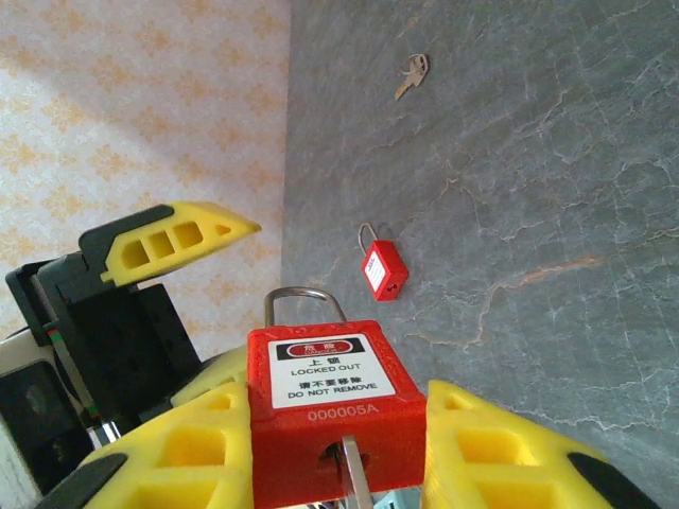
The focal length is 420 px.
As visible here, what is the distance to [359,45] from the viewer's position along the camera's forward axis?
46.9 cm

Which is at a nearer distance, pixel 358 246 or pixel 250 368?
pixel 250 368

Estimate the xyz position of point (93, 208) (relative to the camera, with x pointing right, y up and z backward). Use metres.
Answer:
(-0.406, 0.069, -0.669)

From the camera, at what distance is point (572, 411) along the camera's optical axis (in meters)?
0.228

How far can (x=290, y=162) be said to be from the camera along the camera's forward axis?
0.694 m

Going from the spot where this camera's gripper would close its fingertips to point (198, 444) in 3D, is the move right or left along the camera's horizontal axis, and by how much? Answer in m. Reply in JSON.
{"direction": "left", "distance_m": 0.025}

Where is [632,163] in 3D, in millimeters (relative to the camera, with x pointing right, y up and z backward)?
(142, 43, -201)

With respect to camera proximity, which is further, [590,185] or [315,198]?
[315,198]

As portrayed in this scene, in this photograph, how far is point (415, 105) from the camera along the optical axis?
1.211 feet

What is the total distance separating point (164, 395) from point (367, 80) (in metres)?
0.375

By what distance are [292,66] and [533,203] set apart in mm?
555

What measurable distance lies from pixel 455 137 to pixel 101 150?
0.598 metres

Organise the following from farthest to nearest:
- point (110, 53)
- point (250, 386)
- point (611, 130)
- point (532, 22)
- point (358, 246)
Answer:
1. point (110, 53)
2. point (358, 246)
3. point (532, 22)
4. point (611, 130)
5. point (250, 386)

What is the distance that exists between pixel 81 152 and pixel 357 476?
74.5 cm

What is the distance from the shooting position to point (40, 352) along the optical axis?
181 mm

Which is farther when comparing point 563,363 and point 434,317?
point 434,317

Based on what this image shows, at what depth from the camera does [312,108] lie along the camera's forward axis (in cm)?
60.3

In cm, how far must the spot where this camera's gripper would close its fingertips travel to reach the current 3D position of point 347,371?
0.8

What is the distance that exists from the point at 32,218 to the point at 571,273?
73.3 cm

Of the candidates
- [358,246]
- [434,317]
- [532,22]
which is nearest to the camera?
[532,22]

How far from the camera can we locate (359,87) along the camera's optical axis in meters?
0.468

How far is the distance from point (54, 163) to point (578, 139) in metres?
0.719

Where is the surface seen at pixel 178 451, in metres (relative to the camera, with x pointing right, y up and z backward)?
(-0.027, -0.032, -0.066)

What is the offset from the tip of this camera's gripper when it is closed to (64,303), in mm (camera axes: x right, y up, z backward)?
(-117, 13, -78)

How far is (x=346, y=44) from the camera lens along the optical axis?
0.499 metres

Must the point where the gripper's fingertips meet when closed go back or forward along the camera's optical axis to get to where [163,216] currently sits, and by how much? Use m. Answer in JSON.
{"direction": "forward", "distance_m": 0.082}

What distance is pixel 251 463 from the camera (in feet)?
0.201
